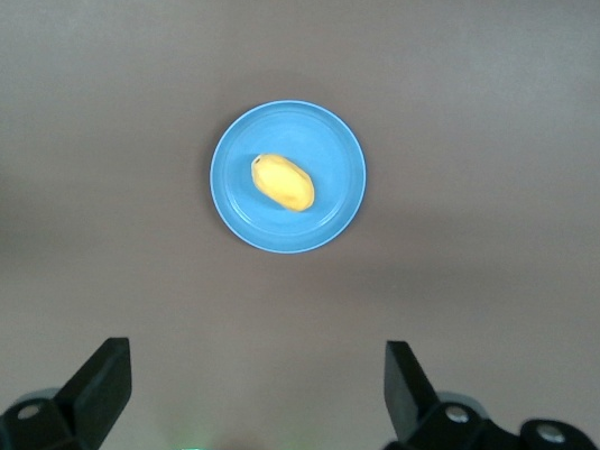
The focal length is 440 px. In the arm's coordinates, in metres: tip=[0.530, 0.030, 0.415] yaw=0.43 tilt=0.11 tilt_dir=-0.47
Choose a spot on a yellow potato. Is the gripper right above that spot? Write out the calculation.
Yellow potato: pixel (278, 176)
Spot straight below the gripper: (257, 182)
Offset right in the picture ≈ 0.026 m
Offset up in the picture ≈ 0.007 m
Picture right, in the arm's axes = (cos(yaw), sin(yaw)) = (cos(0.43), sin(0.43)) = (0.909, 0.417)
Picture up, in the arm's axes = (-sin(yaw), cos(yaw)) = (-0.417, 0.909)
Move = offset right × picture right + offset up × picture up = 0.026 × (0.909, 0.417) + 0.007 × (-0.417, 0.909) = (0.021, 0.017) m
Goal = tip + move = (0.530, 0.030) + (0.021, 0.017) = (0.551, 0.047) m
Length of the move = √(0.021² + 0.017²) = 0.027 m
Lined up (within 0.02 m)? 0.027 ≥ 0.02, so no
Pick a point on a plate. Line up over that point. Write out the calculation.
Plate: pixel (295, 129)
Spot straight below the gripper: (257, 182)
Offset right in the picture ≈ 0.051 m
Offset up in the picture ≈ 0.059 m
Picture right, in the arm's axes = (cos(yaw), sin(yaw)) = (cos(0.43), sin(0.43)) = (0.909, 0.417)
Picture up, in the arm's axes = (-sin(yaw), cos(yaw)) = (-0.417, 0.909)
Move = offset right × picture right + offset up × picture up = 0.051 × (0.909, 0.417) + 0.059 × (-0.417, 0.909) = (0.022, 0.075) m
Goal = tip + move = (0.530, 0.030) + (0.022, 0.075) = (0.552, 0.105) m
Length of the move = √(0.022² + 0.075²) = 0.078 m
Lined up before moving (within 0.02 m)? 0.078 ≥ 0.02, so no
